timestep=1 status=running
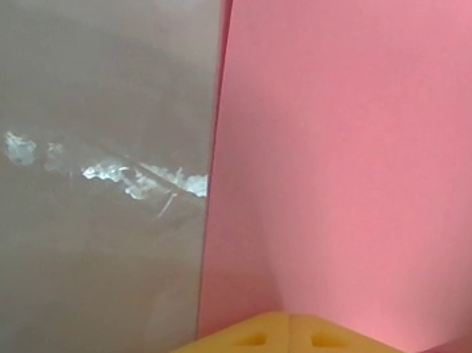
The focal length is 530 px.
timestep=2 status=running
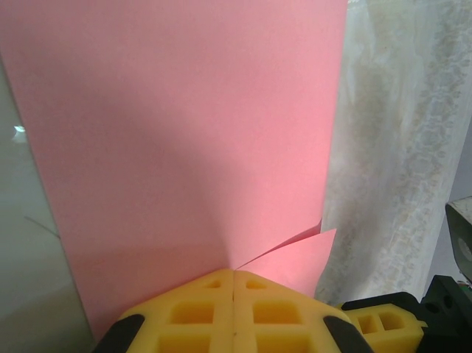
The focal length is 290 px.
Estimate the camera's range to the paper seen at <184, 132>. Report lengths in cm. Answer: 7.0
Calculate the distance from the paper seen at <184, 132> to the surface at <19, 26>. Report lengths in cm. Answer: 3.5
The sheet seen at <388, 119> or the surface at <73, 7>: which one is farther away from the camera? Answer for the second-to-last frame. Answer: sheet seen at <388, 119>
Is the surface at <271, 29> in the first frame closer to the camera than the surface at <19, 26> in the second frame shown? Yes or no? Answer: No.
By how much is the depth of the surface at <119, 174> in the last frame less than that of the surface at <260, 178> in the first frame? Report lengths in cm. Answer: 2.8
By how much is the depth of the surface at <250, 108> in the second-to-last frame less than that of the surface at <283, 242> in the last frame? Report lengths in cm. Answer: 2.8
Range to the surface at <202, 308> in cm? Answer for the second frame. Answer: 7.2
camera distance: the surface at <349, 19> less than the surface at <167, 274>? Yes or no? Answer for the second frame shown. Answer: No.
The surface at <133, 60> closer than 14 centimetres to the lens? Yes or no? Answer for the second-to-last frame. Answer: Yes.
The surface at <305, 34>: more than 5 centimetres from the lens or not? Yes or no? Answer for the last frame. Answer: Yes.
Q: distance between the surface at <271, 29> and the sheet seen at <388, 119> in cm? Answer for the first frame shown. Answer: 3.3
